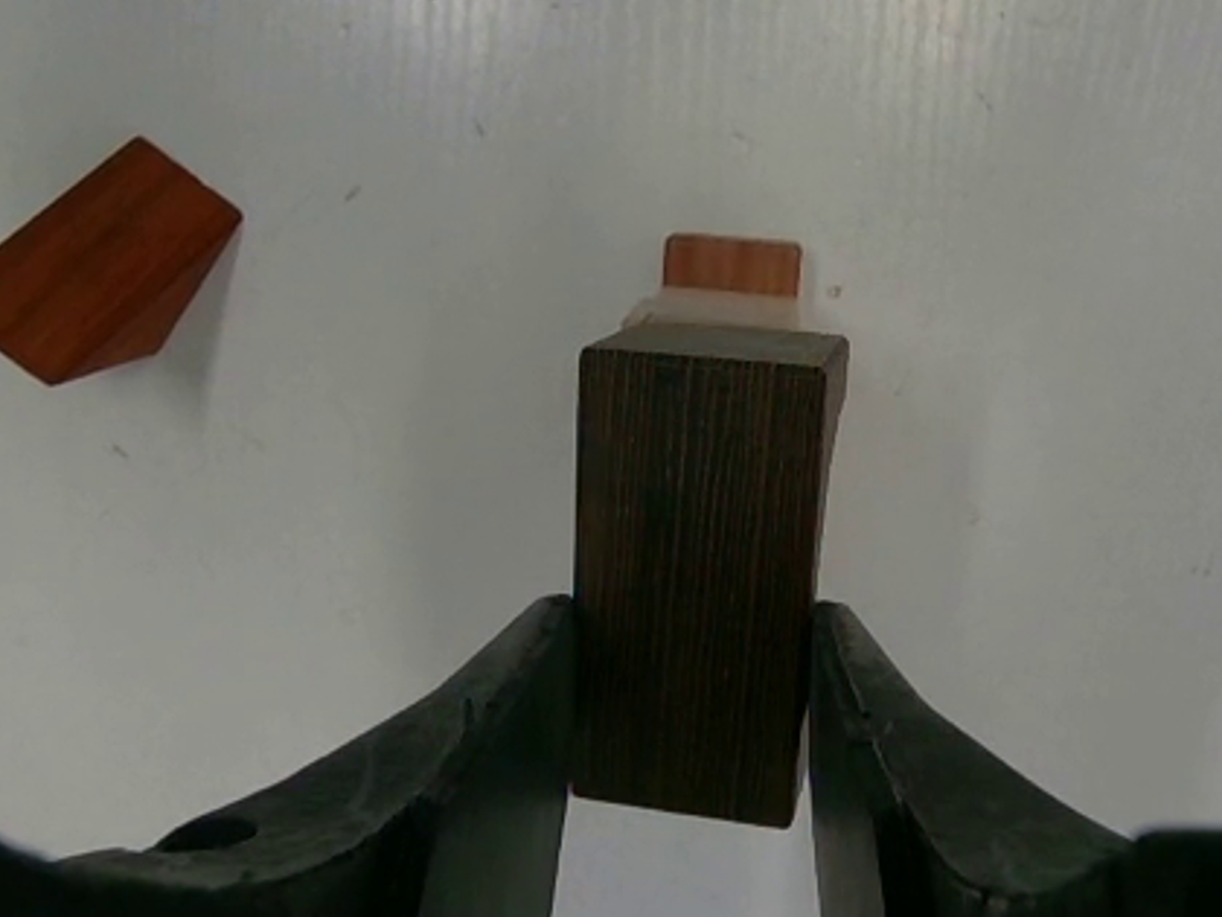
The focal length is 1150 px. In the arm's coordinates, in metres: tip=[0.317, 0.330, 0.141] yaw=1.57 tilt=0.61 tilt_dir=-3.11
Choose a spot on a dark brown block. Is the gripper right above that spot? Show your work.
Dark brown block: pixel (705, 423)
Where the gripper would land: (692, 625)
Gap right in the picture ~ 0.002 m
Gap up in the picture ~ 0.028 m
Picture right, in the arm's axes = (cos(yaw), sin(yaw)) = (cos(1.57), sin(1.57)) = (0.001, 1.000)
Picture up, in the arm's axes = (-sin(yaw), cos(yaw)) = (-1.000, 0.001)
Move = gap right * picture right + gap up * picture up = 0.002 * (0.001, 1.000) + 0.028 * (-1.000, 0.001) = (-0.028, 0.002) m
Goal = tip + move = (0.317, 0.330) + (-0.028, 0.002) = (0.289, 0.332) m
Distance to move = sqrt((-0.028)**2 + 0.002**2) = 0.028 m
Lined up (within 0.02 m)? 0.028 >= 0.02, so no
